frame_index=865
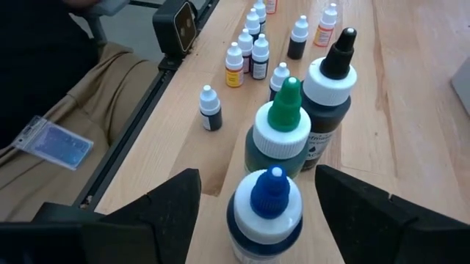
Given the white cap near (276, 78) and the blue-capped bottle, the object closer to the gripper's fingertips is the blue-capped bottle.
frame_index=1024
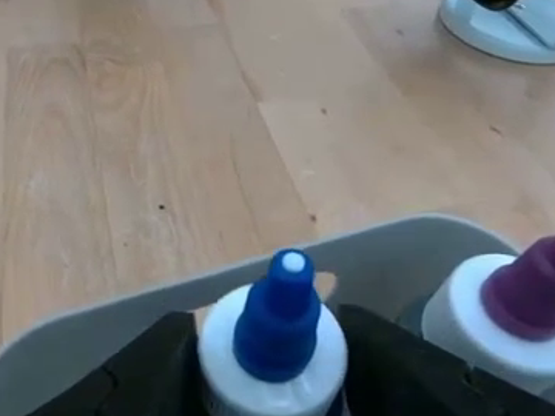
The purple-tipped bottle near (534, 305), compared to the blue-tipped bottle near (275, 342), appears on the right side in the image.
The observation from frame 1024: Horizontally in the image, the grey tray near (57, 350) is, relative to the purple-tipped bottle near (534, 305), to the left.
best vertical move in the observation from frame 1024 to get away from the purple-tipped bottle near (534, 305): down
